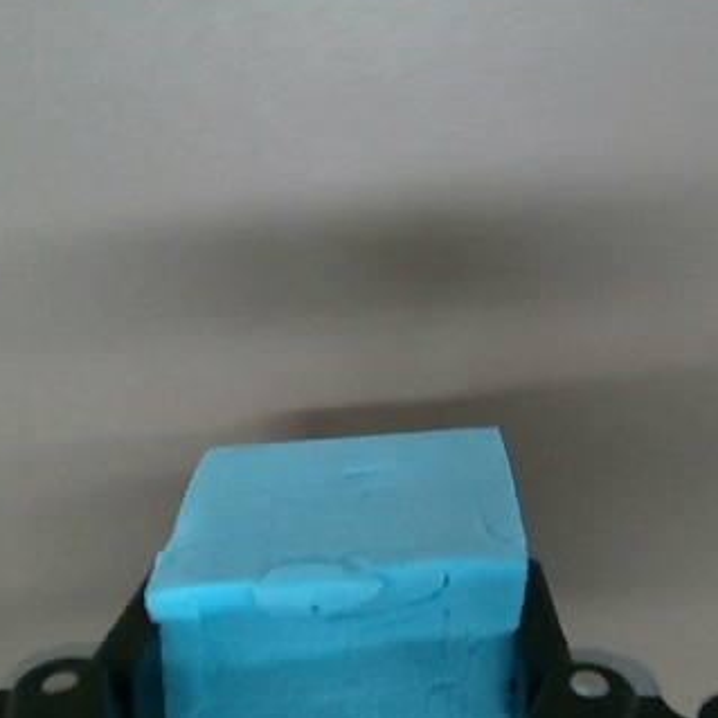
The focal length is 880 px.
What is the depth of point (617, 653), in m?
0.247
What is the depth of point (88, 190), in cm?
22.2
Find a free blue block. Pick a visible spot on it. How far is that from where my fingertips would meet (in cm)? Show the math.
Where the fingertips would meet: at (348, 602), depth ≈ 16.4 cm
Free blue block: at (338, 584), depth ≈ 12.9 cm
Forward = object depth - fingertip depth = 12.9 - 16.4 = -3.5 cm
Right of the fingertips ≈ 0.1 cm
Down from the fingertips ≈ -1.6 cm
Straight-line distance = √(forward² + right² + down²) = √((-3.5)² + 0.1² + (-1.6)²) = 3.8 cm
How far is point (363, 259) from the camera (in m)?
0.225
